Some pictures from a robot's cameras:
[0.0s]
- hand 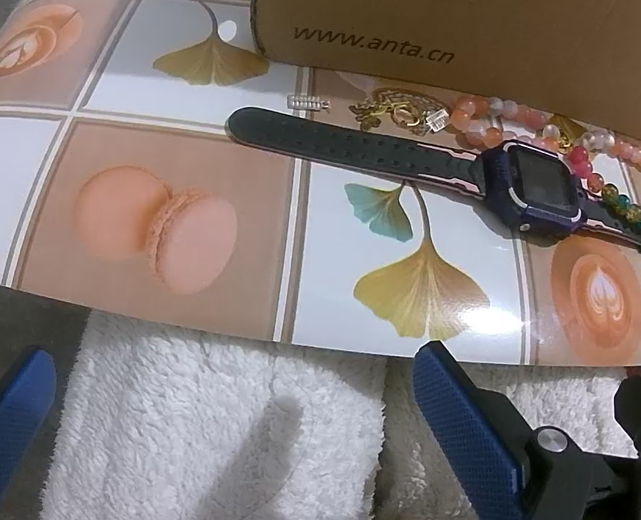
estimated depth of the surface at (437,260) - 177 mm
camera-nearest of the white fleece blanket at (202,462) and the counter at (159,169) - The white fleece blanket
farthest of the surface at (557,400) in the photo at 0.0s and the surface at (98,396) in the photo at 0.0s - The surface at (557,400) in the photo at 0.0s
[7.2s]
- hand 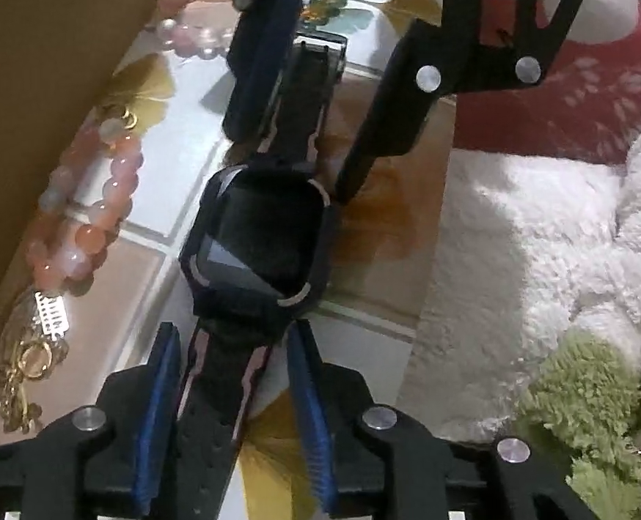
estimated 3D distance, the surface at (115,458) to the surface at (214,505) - 50 mm
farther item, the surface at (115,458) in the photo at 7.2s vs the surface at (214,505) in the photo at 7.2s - The surface at (214,505) in the photo at 7.2s
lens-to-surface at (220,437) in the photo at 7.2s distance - 117 mm
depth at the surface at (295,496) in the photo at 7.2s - 131 mm
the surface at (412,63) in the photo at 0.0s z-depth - 204 mm
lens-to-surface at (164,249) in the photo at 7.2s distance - 156 mm
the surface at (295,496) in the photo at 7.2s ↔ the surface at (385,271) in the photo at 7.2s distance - 83 mm
